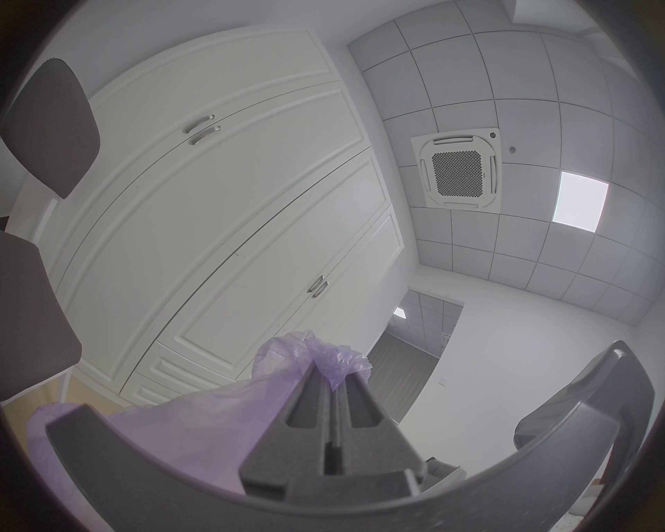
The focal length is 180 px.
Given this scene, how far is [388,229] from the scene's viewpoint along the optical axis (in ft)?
3.82

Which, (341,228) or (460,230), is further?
(460,230)

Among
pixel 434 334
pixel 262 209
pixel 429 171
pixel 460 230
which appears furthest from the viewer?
pixel 434 334

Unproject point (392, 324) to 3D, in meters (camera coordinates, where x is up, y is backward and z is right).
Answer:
(-2.069, -6.112, 2.167)

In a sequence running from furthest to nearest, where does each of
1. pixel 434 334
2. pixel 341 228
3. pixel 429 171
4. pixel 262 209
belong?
pixel 434 334 → pixel 429 171 → pixel 341 228 → pixel 262 209

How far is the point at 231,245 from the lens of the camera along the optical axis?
57.9 cm

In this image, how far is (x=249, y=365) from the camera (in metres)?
0.71

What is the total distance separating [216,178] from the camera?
19.28 inches

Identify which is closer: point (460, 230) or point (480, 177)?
point (480, 177)

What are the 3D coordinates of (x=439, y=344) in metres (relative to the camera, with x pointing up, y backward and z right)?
(-2.429, -4.865, 3.374)

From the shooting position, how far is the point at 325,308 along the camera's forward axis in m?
0.96

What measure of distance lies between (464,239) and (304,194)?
235.4cm

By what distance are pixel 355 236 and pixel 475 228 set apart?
190.1 cm

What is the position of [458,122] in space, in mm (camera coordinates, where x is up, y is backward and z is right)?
(1309, -1131, 1146)

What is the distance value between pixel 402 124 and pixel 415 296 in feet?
11.36

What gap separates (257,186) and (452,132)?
1.80 meters

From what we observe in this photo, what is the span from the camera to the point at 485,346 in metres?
1.71

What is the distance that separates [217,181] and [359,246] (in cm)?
76.2

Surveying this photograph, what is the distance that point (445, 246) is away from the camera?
241.9 centimetres

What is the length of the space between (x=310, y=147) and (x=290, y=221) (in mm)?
337

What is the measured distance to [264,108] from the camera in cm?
50.7

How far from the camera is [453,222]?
2032 mm

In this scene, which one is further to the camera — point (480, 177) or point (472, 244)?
point (472, 244)
